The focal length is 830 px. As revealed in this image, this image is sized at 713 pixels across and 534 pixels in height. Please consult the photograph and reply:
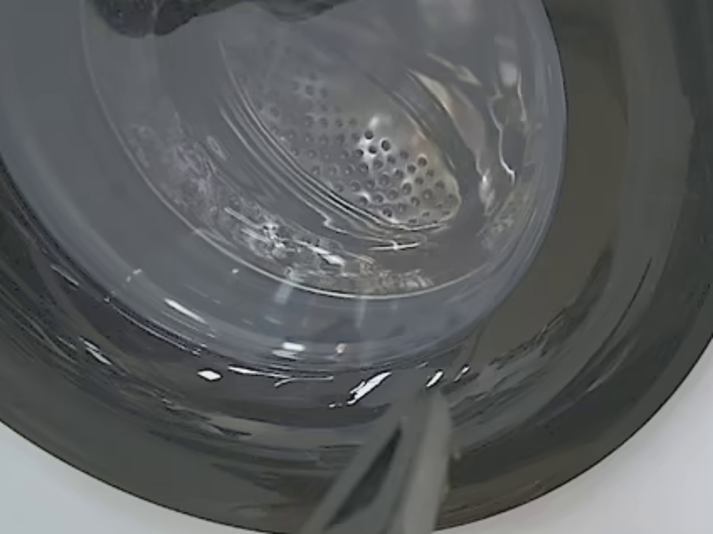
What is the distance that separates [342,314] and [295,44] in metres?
0.148

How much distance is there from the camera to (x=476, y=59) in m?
0.411

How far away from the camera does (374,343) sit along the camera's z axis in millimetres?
477

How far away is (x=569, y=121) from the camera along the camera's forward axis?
0.363 m

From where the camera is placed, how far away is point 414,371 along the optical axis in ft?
1.501

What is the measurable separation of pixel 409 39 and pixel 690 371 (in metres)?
0.218

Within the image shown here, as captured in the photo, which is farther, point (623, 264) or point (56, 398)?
point (56, 398)

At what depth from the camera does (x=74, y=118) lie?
19.63 inches

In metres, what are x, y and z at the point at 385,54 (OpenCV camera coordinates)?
(0.016, -0.107, 0.435)

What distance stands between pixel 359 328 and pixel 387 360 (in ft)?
0.086

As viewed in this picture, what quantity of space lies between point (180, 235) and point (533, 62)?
0.767 feet

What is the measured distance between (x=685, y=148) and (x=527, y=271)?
102mm

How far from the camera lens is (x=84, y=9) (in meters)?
0.468

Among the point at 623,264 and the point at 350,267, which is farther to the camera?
the point at 350,267

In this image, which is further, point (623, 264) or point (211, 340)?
point (211, 340)

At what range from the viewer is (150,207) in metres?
0.515

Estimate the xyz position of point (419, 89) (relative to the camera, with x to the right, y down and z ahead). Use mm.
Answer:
(33, -90, 437)

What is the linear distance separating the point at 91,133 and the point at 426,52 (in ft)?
0.625

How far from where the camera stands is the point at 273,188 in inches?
19.50

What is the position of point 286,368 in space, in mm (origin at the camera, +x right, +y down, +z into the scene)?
(-36, 58, 497)

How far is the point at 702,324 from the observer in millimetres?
373
